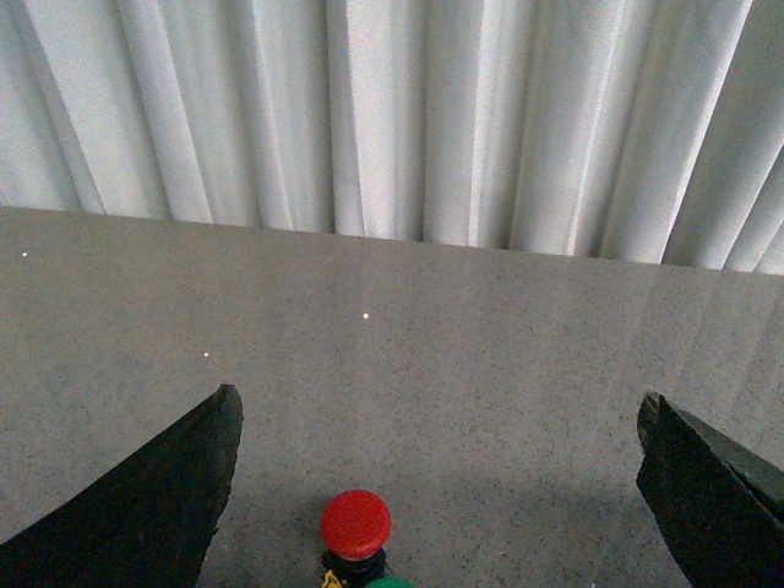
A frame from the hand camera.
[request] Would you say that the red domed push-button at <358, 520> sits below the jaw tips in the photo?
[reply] yes
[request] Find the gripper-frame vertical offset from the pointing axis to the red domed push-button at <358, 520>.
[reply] down by 16.3 cm
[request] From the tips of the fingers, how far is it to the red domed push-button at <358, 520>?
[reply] 18.9 cm
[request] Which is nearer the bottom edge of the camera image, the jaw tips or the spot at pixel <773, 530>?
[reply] the spot at pixel <773, 530>
